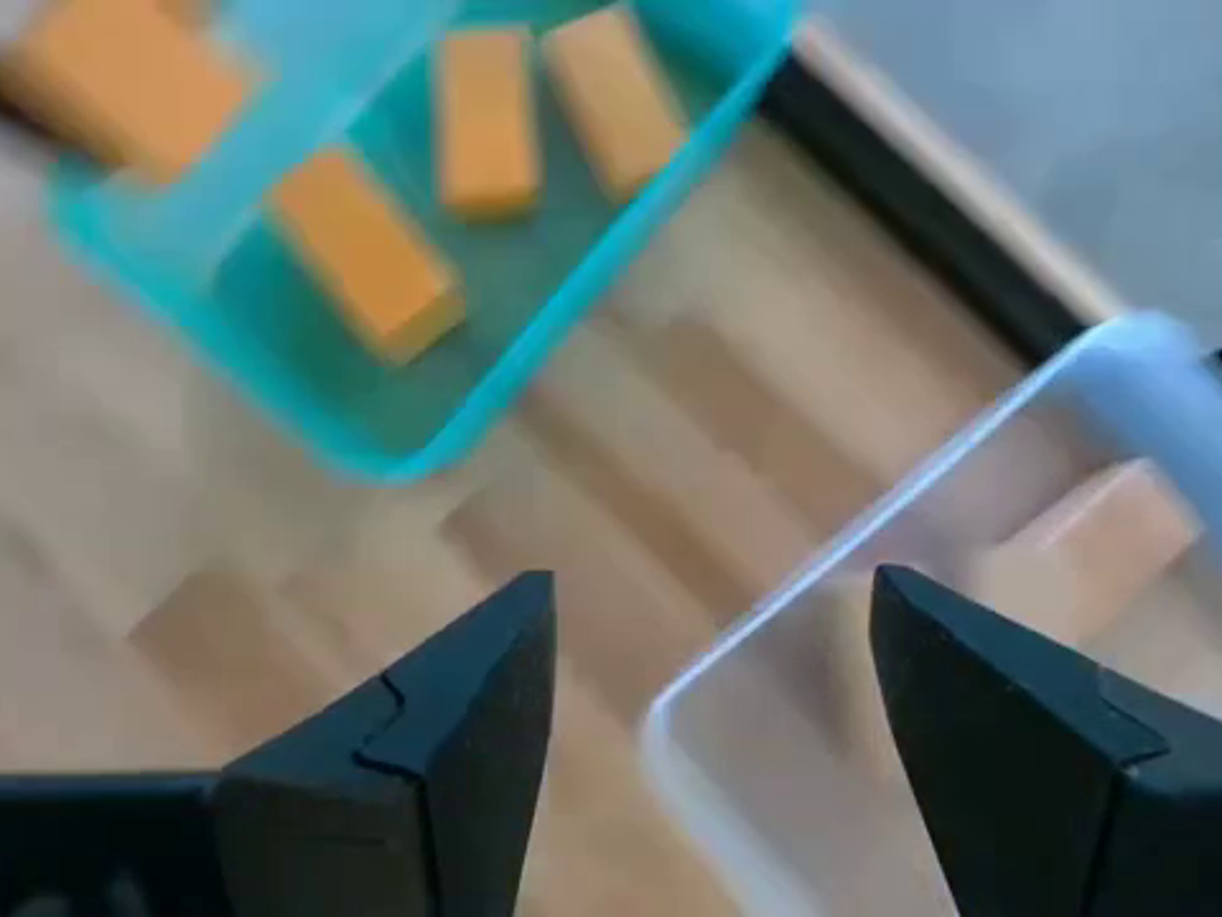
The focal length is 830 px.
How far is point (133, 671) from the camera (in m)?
0.258
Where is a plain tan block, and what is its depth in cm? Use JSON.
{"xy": [614, 92], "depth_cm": 27.7}
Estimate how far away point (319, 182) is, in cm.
25.2
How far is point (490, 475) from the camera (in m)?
0.275
